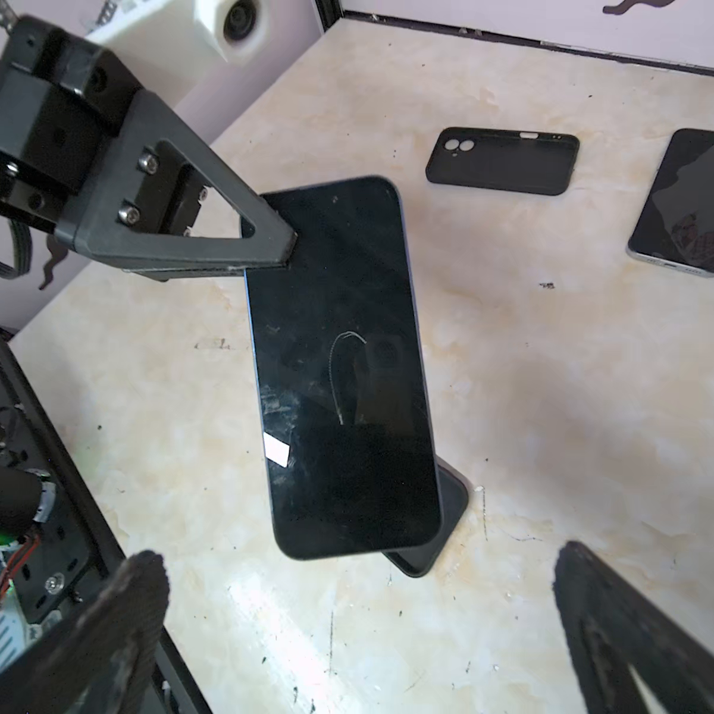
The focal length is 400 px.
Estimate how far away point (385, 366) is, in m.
0.165
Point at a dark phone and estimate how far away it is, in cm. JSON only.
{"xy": [686, 231], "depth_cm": 33.7}
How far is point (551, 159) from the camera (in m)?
0.414
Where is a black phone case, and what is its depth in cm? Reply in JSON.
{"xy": [523, 162], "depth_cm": 42.3}
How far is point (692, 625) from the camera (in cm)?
23.5
